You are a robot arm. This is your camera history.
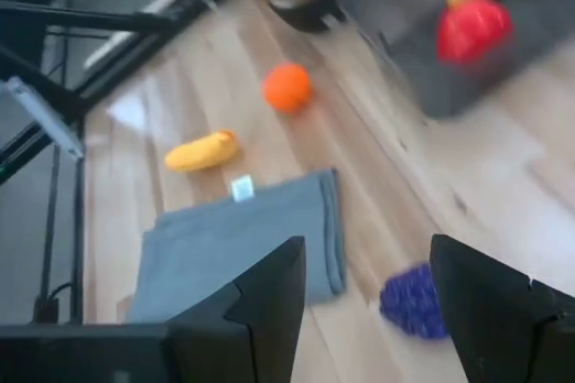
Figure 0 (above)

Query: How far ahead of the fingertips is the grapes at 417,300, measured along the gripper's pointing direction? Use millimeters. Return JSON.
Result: {"value_mm": 86}
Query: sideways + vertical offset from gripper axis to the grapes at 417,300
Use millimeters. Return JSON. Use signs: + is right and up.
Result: {"right_mm": 40, "up_mm": -87}
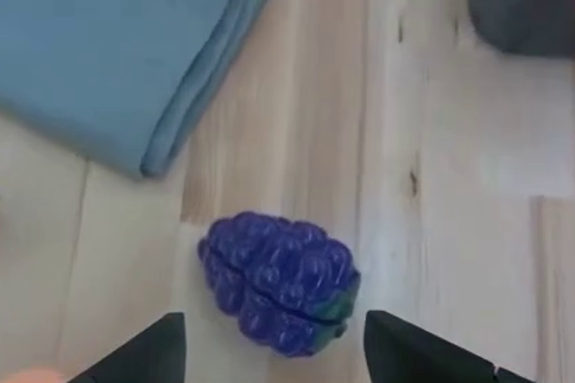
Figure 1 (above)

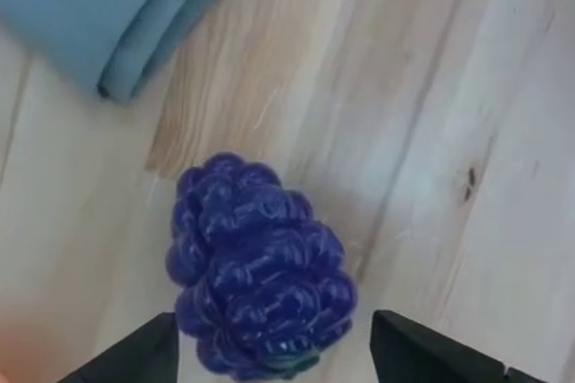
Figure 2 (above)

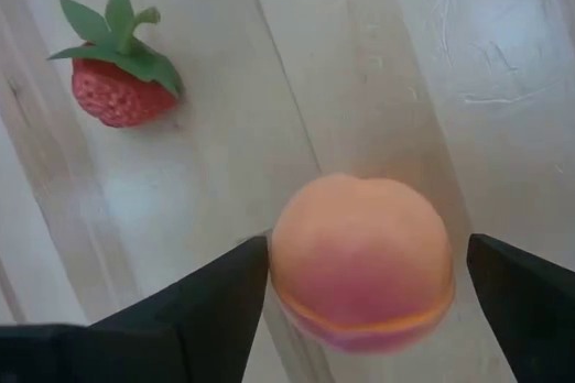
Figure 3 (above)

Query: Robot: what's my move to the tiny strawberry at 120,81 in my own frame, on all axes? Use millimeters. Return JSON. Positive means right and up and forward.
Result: {"right_mm": -79, "up_mm": 48, "forward_mm": 21}
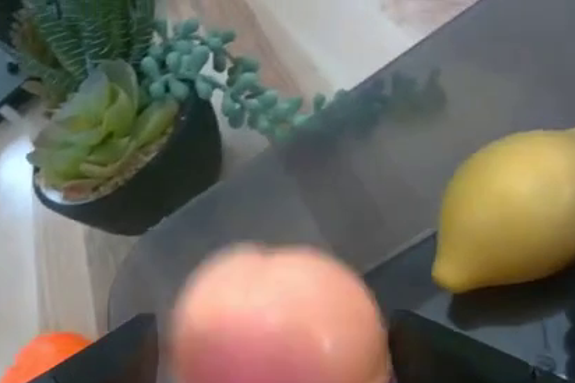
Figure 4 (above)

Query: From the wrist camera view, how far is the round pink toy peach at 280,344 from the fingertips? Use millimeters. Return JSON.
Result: {"value_mm": 23}
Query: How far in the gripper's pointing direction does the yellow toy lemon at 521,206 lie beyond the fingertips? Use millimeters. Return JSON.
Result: {"value_mm": 28}
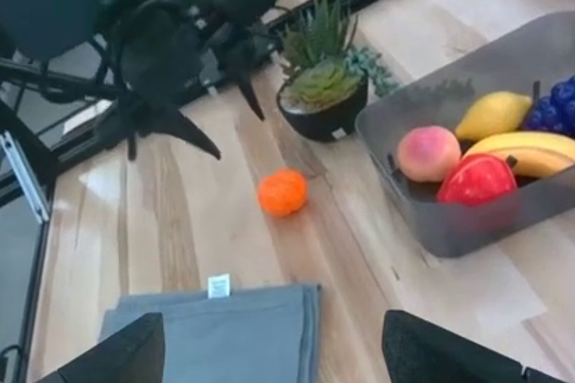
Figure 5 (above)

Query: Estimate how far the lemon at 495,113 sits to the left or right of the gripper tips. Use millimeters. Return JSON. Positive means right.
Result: {"right_mm": 216}
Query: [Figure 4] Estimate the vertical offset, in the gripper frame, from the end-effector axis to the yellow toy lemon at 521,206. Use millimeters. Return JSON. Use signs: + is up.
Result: {"up_mm": 23}
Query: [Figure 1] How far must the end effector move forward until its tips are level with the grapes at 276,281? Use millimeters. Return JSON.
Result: {"value_mm": 41}
